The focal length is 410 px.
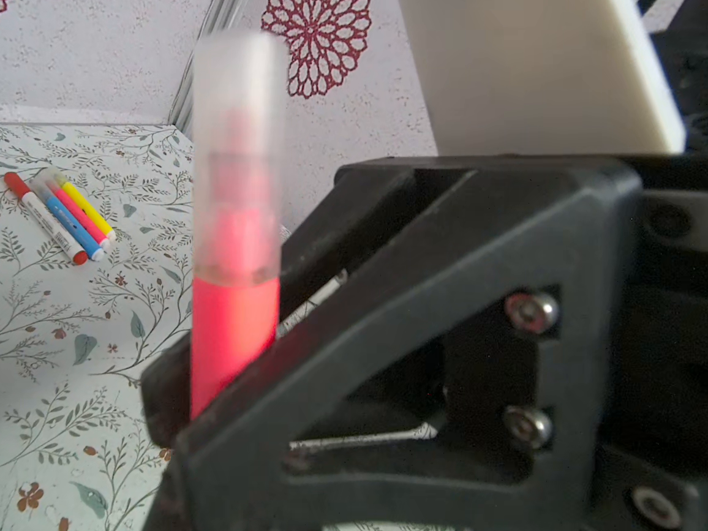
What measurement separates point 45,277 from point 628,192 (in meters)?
0.44

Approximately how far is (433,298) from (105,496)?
0.31 metres

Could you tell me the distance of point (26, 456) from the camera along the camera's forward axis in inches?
9.75

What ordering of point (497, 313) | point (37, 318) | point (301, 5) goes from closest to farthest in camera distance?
point (497, 313) < point (37, 318) < point (301, 5)

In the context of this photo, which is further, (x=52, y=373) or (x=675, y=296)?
(x=52, y=373)

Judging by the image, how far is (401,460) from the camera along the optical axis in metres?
0.09

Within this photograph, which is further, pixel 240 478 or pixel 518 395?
pixel 518 395

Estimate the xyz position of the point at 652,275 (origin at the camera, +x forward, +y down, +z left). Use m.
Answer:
(0.094, 0.001, -0.051)

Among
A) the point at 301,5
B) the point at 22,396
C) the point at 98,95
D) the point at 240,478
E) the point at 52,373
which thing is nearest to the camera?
the point at 240,478

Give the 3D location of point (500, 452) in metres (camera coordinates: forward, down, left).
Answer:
(0.094, 0.034, -0.026)

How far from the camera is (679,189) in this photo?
9.3 cm

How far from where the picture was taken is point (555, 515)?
0.312ft

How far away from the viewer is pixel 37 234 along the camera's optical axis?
1.226ft

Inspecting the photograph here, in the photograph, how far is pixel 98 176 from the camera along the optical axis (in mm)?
504

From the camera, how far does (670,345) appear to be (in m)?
0.09

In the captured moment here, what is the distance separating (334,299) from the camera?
0.240ft

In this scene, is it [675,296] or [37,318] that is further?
[37,318]

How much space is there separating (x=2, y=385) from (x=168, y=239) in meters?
0.27

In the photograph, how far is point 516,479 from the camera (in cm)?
9.1

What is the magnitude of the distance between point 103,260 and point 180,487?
0.44 m

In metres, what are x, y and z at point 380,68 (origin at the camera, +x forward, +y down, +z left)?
(0.686, -0.299, -0.035)

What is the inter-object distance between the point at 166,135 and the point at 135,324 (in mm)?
463

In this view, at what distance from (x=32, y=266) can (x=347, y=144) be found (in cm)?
53.1
